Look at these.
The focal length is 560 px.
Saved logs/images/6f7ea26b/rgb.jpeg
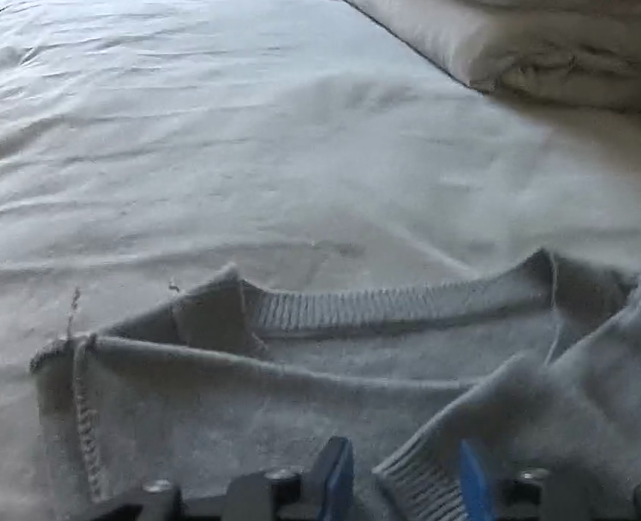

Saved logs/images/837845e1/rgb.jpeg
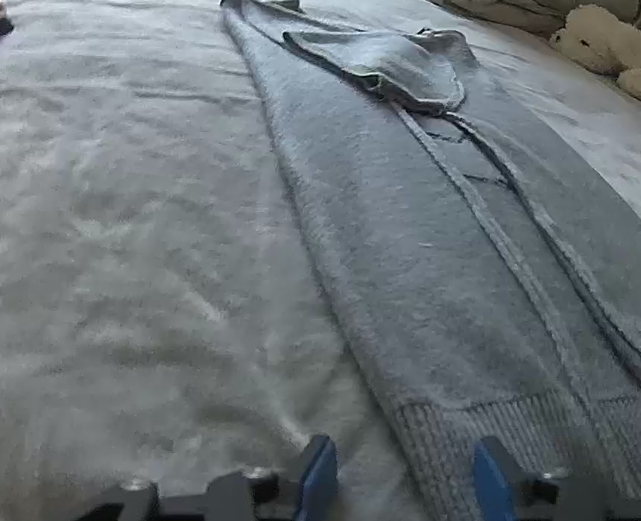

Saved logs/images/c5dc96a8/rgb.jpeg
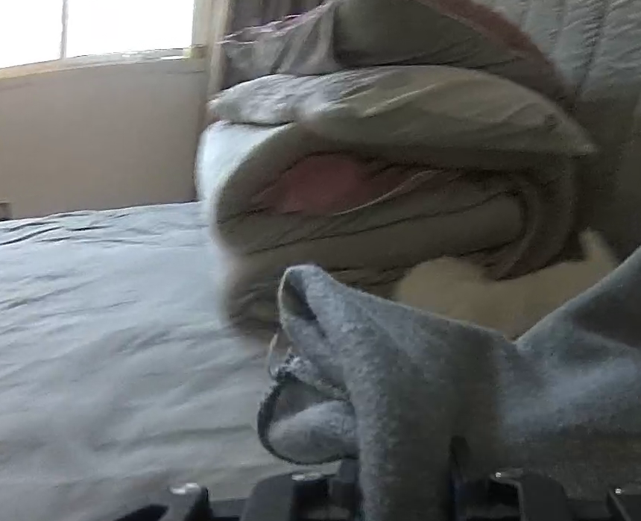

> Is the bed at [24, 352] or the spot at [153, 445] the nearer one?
the spot at [153, 445]
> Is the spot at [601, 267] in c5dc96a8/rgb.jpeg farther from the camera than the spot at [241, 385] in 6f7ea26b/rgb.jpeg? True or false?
true
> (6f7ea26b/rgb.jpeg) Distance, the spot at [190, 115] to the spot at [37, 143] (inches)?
4.5 in
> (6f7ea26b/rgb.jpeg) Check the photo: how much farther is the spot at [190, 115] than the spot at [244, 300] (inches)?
6.7 in
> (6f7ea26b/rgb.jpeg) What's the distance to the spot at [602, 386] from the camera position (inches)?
7.9 in
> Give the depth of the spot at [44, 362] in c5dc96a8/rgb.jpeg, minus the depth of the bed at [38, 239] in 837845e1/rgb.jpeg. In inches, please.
15.9 in
